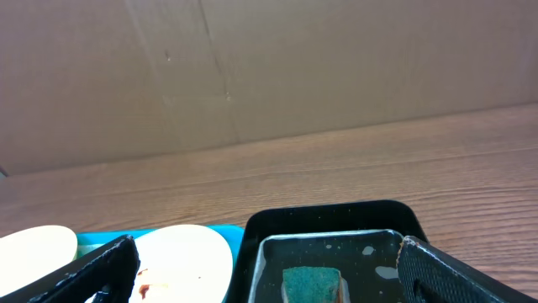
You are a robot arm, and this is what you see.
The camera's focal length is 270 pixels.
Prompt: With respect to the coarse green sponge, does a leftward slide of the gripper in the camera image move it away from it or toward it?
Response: Away from it

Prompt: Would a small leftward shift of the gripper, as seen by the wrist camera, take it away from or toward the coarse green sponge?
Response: Away from

